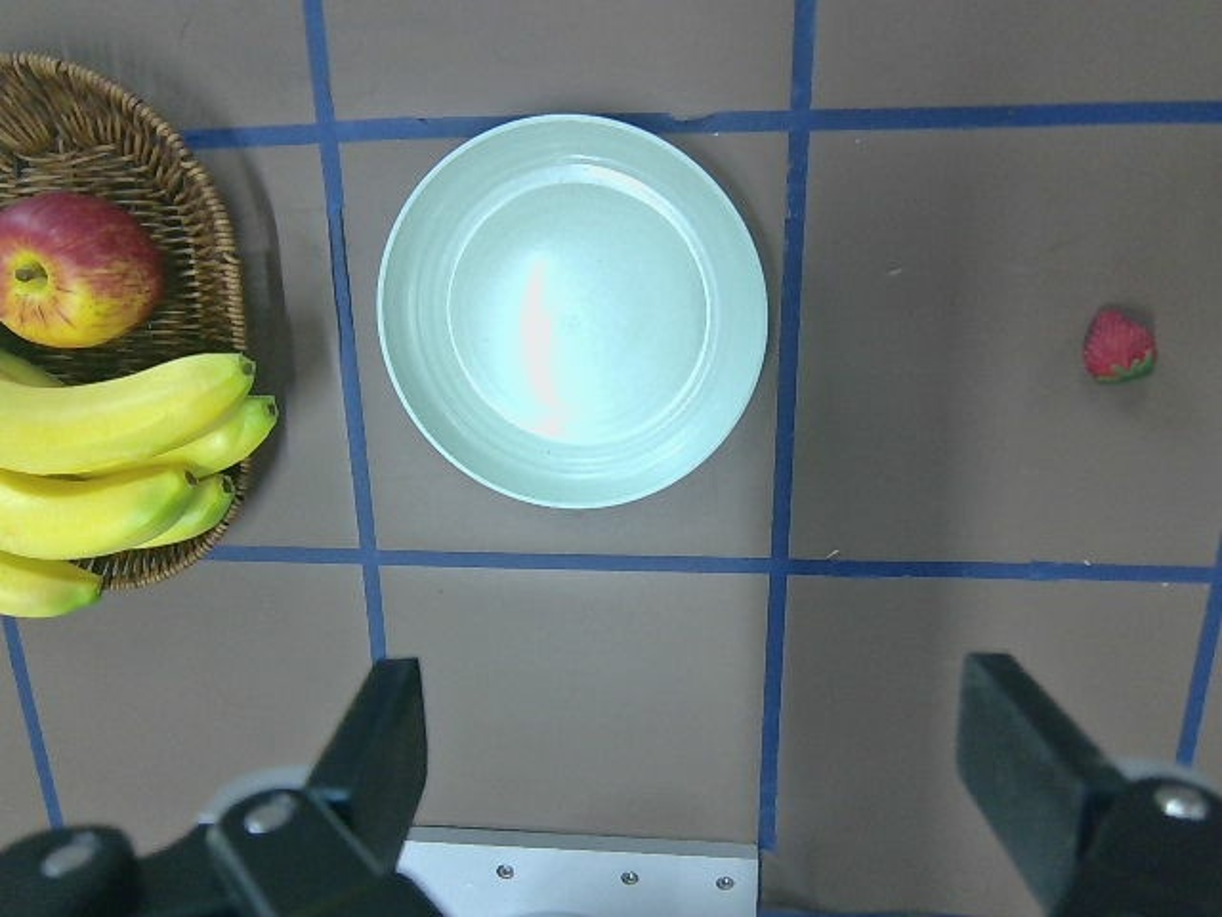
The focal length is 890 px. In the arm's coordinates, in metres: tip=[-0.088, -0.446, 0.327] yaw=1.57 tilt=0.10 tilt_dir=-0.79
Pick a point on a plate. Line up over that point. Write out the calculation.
Plate: pixel (575, 297)
Where the gripper would land: (705, 361)
Offset right in the image ~ -0.067 m
Offset up in the image ~ 0.033 m
Image right, in the arm's axes = (cos(yaw), sin(yaw)) = (cos(1.57), sin(1.57)) = (0.001, 1.000)
Image up, in the arm's axes = (-sin(yaw), cos(yaw)) = (-1.000, 0.001)
Move = offset right * image right + offset up * image up = -0.067 * (0.001, 1.000) + 0.033 * (-1.000, 0.001) = (-0.033, -0.067) m
New position = tip + move = (-0.088, -0.446) + (-0.033, -0.067) = (-0.121, -0.513) m
Distance to move = sqrt((-0.033)**2 + (-0.067)**2) = 0.075 m
Lined up to begin with (within 0.02 m)? 0.075 >= 0.02, so no
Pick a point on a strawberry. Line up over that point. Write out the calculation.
Strawberry: pixel (1117, 352)
Where the gripper would land: (705, 361)
Offset right in the image ~ 0.199 m
Offset up in the image ~ 0.005 m
Image right, in the arm's axes = (cos(yaw), sin(yaw)) = (cos(1.57), sin(1.57)) = (0.001, 1.000)
Image up, in the arm's axes = (-sin(yaw), cos(yaw)) = (-1.000, 0.001)
Move = offset right * image right + offset up * image up = 0.199 * (0.001, 1.000) + 0.005 * (-1.000, 0.001) = (-0.005, 0.199) m
New position = tip + move = (-0.088, -0.446) + (-0.005, 0.199) = (-0.093, -0.247) m
Distance to move = sqrt((-0.005)**2 + 0.199**2) = 0.199 m
Lined up to begin with (within 0.02 m)? 0.199 >= 0.02, so no
